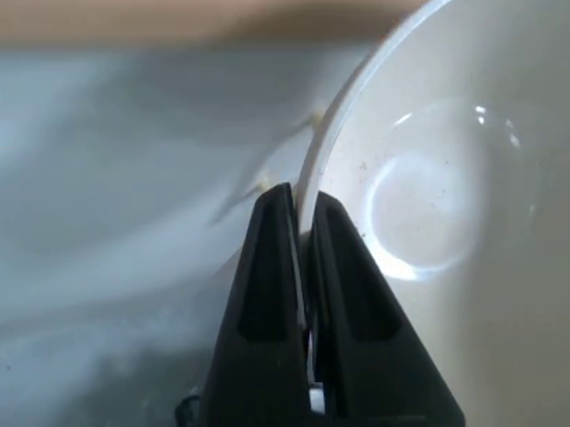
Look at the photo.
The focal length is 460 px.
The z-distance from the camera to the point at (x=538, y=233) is 18.0 centimeters.
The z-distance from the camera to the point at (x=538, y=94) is 16.1 centimeters.
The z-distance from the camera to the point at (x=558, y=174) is 17.5 centimeters.
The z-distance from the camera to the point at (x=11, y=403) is 66.8 centimeters.
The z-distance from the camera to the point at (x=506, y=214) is 18.1 centimeters.
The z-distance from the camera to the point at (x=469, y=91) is 15.9 centimeters.
